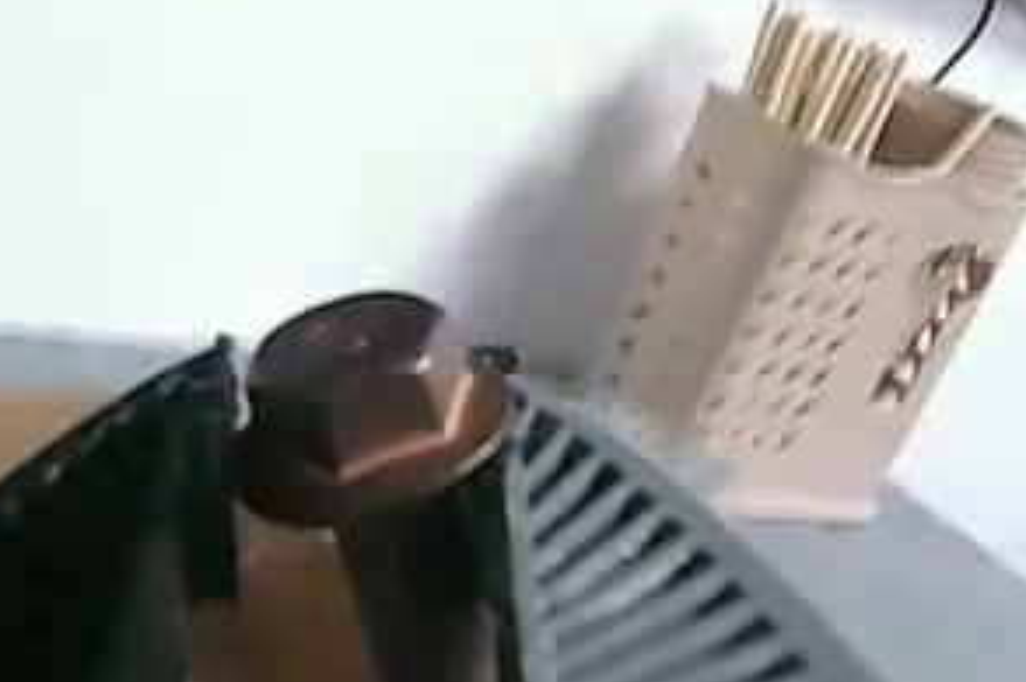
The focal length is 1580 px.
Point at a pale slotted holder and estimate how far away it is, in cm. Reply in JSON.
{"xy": [817, 292], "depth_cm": 60.6}
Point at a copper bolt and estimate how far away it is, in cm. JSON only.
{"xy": [376, 403], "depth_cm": 10.9}
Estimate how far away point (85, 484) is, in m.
0.110
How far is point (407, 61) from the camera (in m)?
0.604
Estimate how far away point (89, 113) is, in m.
0.540
